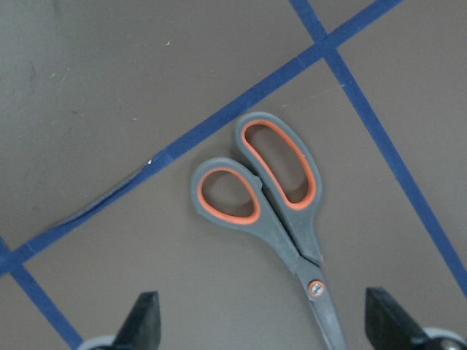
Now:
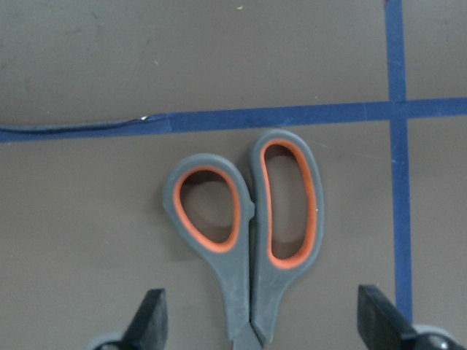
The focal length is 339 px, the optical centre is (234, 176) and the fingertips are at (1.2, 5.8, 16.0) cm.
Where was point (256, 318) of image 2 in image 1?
[303, 251]
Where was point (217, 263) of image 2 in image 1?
[255, 230]
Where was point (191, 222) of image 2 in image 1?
[222, 212]
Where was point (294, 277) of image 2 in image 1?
[314, 209]
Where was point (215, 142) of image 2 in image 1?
[207, 149]
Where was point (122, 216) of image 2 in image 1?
[175, 234]
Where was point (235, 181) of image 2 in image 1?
[236, 169]
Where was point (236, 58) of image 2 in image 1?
[187, 81]
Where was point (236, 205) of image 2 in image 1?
[246, 184]
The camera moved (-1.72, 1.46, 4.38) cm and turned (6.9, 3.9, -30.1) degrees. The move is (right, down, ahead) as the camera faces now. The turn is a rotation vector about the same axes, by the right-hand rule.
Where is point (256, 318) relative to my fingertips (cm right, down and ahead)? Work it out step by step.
Match in image 1: (303, 251)
Lens distortion: small
Without the rotation = (303, 251) rotated by (-6.9, -3.9, 30.1) degrees = (224, 312)
Shift in x = 224 − 256 = -32 px
Pixels from centre = 224 − 234 = -10 px
Depth = (focal length × move right − pixels from centre × move ahead) ÷ shift = (339 × (-1.72) − (-10) × 4.38) ÷ (-32) = (-583.08 − (-43.8)) ÷ (-32) = -539.28 ÷ (-32) = 16.9 cm
Right of the camera = (x − centre x) × depth ÷ focal length = (256 − 234) × 16.9 ÷ 339 = 1.1 cm
Down from the camera = (y − centre y) × depth ÷ focal length = (318 − 176) × 16.9 ÷ 339 = 7.1 cm
Offset = (right, down, depth) − fingertips = (1.1, 7.1, 16.9) − (1.2, 5.8, 16.0) = (-0.1, 1.3, 0.9) cm
Between the fingers? maybe
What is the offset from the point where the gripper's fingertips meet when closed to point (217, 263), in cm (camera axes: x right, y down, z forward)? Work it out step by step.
Match in image 1: (255, 230)
Lens distortion: small
Without the rotation = (255, 230) rotated by (-6.9, -3.9, 30.1) degrees = (192, 268)
Shift in x = 192 − 217 = -25 px
Pixels from centre = 192 − 234 = -42 px
Depth = (focal length × move right − pixels from centre × move ahead) ÷ shift = (339 × (-1.72) − (-42) × 4.38) ÷ (-25) = (-583.08 − (-183.96)) ÷ (-25) = -399.12 ÷ (-25) = 16.0 cm
Right of the camera = (x − centre x) × depth ÷ focal length = (217 − 234) × 16.0 ÷ 339 = -0.8 cm
Down from the camera = (y − centre y) × depth ÷ focal length = (263 − 176) × 16.0 ÷ 339 = 4.1 cm
Offset = (right, down, depth) − fingertips = (-0.8, 4.1, 16.0) − (1.2, 5.8, 16.0) = (-2.0, -1.7, 0.0) cm
Between the fingers? maybe
